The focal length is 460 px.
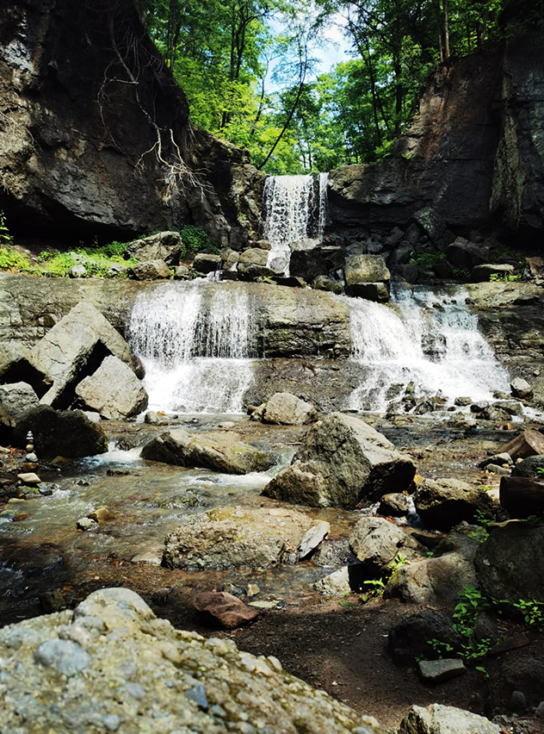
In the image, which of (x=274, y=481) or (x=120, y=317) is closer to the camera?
(x=274, y=481)

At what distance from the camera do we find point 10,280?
13592mm

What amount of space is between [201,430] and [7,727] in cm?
889

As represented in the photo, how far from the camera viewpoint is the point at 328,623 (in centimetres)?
339

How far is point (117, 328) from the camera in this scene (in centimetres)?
1402

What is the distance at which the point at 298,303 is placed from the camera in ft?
49.2

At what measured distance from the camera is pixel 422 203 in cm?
2261

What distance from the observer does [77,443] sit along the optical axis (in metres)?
7.89

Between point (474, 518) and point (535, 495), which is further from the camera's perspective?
point (474, 518)

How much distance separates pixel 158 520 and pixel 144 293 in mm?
10906

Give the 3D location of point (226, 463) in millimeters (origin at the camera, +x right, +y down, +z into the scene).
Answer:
(-693, 1477, 7148)

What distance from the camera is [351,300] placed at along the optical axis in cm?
1594

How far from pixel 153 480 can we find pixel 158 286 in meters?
9.87

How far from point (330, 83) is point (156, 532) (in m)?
33.6

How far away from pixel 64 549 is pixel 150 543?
796mm

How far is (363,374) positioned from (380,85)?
79.4 ft

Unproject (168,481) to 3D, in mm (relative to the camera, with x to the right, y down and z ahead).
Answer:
(-1495, 1644, 6725)

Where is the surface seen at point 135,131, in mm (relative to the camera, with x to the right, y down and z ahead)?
(-6156, -10648, 20576)

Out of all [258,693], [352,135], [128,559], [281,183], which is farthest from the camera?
[352,135]

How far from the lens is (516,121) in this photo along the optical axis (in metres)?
19.1

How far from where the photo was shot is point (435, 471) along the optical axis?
6.94 m

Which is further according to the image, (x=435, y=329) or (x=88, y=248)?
(x=88, y=248)

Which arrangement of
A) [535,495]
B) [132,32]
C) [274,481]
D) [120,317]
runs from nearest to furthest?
[535,495] < [274,481] < [120,317] < [132,32]
